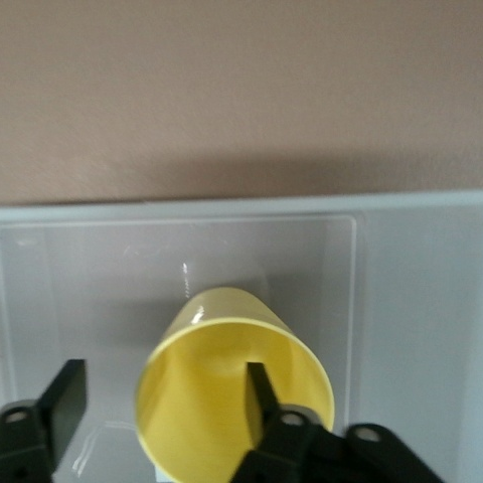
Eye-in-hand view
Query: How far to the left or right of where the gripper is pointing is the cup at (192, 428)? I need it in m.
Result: It's 0.011 m to the right.
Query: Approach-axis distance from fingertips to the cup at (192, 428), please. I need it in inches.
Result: Around 0.7 in to go.
